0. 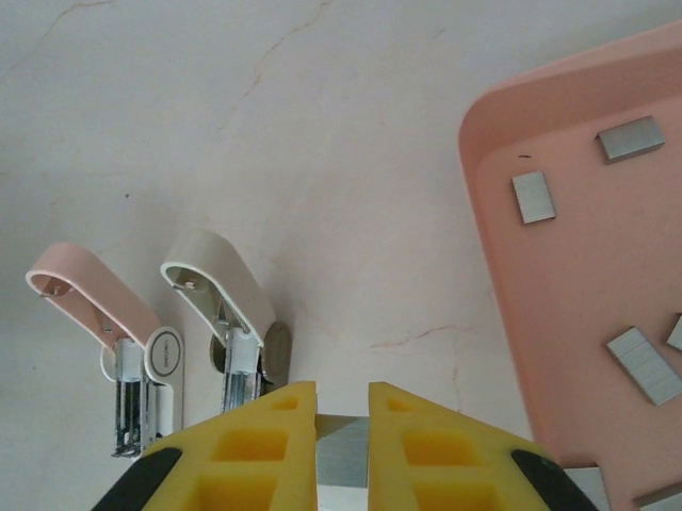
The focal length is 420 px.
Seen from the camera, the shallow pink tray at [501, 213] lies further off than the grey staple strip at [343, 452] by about eight centimetres.
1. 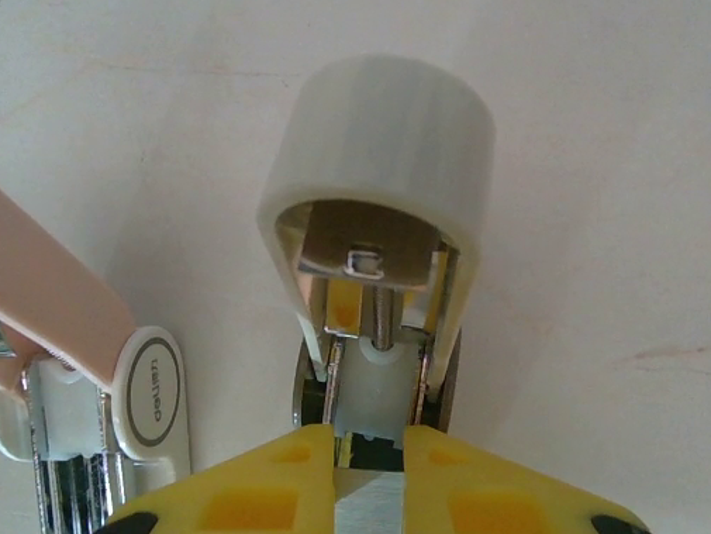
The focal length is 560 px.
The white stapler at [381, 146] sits five centimetres from the camera.
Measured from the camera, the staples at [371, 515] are nine centimetres away.
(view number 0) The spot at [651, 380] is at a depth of fifteen centimetres.
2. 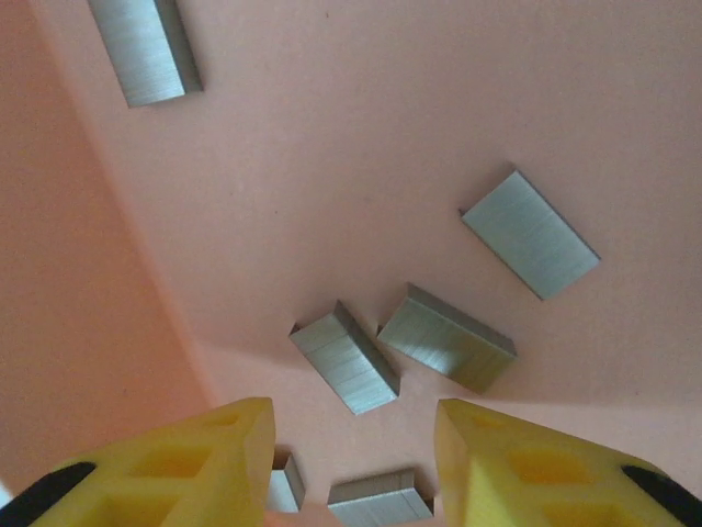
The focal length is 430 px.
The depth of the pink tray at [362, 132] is eight centimetres.
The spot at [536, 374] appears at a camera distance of nine centimetres.
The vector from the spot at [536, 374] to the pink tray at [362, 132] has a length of six centimetres.
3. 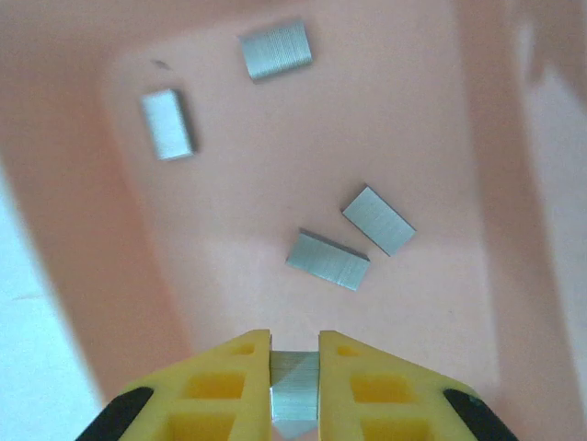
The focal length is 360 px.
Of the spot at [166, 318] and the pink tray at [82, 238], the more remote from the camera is the spot at [166, 318].
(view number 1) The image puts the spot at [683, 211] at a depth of eleven centimetres.
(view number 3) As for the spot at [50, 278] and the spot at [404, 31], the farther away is the spot at [404, 31].
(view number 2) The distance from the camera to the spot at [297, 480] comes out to twelve centimetres.
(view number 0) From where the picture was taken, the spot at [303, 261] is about twenty centimetres away.
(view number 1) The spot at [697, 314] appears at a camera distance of eleven centimetres.
